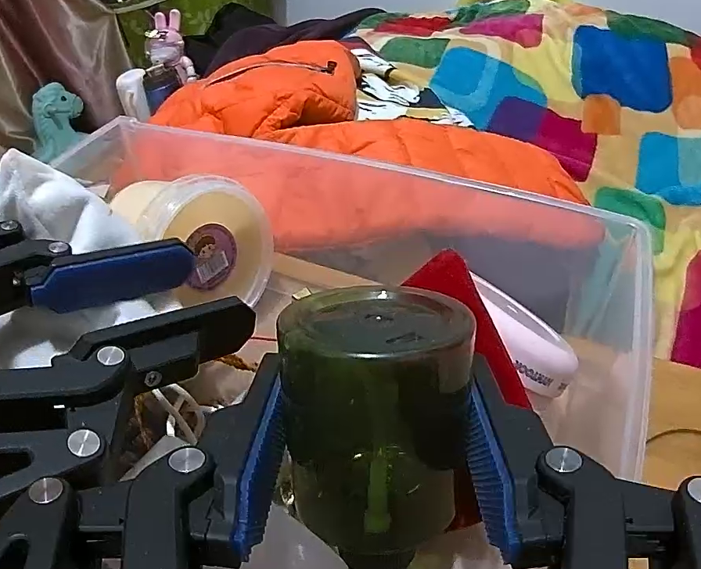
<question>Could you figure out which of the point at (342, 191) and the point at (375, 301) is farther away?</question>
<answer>the point at (342, 191)</answer>
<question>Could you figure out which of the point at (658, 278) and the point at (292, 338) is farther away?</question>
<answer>the point at (658, 278)</answer>
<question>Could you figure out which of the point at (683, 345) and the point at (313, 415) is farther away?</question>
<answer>the point at (683, 345)</answer>
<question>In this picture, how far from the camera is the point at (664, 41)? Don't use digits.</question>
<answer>fifty-two centimetres</answer>
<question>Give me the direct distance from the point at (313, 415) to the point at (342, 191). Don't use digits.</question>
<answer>eleven centimetres</answer>
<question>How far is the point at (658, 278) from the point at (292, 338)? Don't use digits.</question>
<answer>forty-one centimetres</answer>
